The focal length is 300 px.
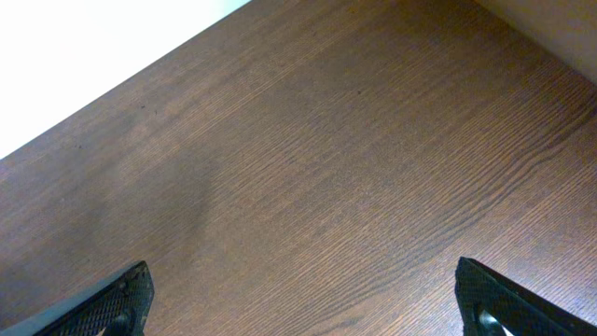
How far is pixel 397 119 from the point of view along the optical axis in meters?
0.356

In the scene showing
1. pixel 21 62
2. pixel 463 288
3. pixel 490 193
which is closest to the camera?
pixel 463 288

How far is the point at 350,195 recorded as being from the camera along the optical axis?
330 mm

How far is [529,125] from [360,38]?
22.5 cm

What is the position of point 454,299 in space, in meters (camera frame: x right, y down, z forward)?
(0.150, 0.125, 0.284)

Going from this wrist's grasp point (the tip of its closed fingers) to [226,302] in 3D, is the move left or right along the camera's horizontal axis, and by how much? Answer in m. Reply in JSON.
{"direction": "left", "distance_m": 0.070}

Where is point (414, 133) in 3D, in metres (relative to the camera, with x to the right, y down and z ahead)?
(0.136, -0.038, 0.347)

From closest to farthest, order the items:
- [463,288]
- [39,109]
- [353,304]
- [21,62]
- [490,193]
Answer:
[463,288] → [353,304] → [490,193] → [21,62] → [39,109]

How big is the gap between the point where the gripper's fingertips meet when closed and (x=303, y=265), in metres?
0.225

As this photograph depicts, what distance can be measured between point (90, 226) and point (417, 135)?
1.290ft

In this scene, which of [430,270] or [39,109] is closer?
[430,270]

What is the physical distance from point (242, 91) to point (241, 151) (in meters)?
0.086

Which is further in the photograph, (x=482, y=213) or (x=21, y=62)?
(x=21, y=62)

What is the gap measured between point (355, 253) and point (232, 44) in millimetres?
321

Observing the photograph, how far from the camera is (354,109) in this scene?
366 millimetres

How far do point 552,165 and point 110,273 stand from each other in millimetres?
490

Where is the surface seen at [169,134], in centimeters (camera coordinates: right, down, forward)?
(-16.0, -4.1, 38.3)

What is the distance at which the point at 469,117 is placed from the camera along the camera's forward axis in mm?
347

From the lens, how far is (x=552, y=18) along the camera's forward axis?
1.166 feet

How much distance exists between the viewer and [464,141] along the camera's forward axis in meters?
0.337

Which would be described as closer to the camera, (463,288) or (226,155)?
(463,288)

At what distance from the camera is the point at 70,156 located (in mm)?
388

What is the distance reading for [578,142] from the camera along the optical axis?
323mm

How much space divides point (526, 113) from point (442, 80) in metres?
0.098

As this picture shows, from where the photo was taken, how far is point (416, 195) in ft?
1.057

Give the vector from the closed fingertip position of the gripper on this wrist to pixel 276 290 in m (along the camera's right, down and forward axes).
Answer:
(-0.019, 0.090, 0.210)

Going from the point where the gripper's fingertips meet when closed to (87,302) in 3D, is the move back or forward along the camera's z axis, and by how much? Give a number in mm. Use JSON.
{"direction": "back", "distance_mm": 26}
